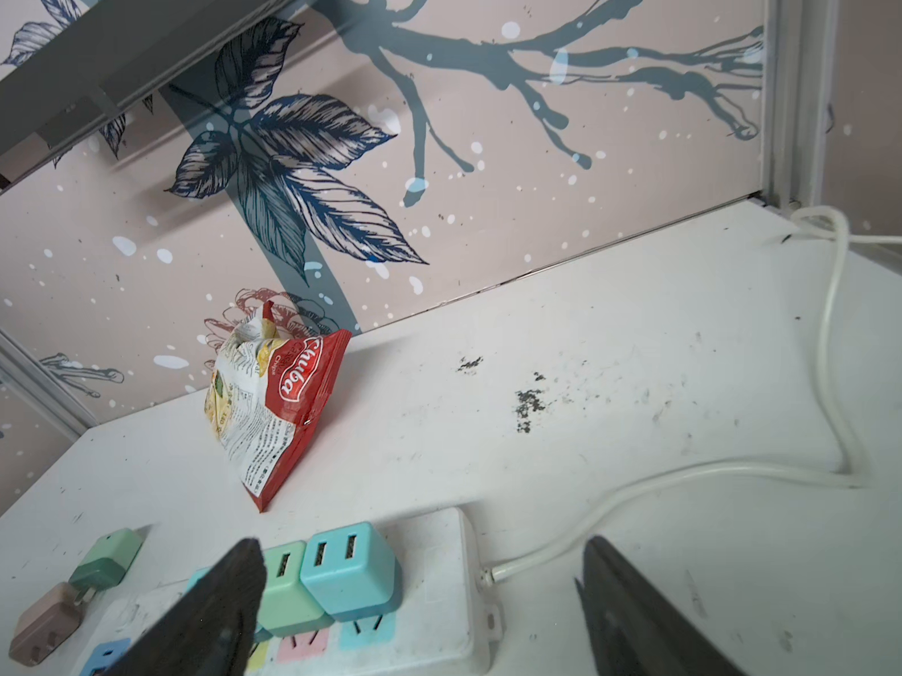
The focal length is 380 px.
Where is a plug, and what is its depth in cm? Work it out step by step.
Position in the image: (350, 573)
Opposite edges: (304, 585), (398, 562)
Size in the image = sqrt((398 - 304)^2 + (585 - 562)^2) = 97 px
Physical size: about 5.0 cm
Distance = focal length * physical size / size in the image = 380 * 5.0 / 97 = 19.6 cm
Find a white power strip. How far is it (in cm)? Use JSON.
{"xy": [425, 642], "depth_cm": 19.6}
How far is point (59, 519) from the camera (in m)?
0.517
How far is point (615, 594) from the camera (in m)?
0.077
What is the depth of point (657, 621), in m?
0.067
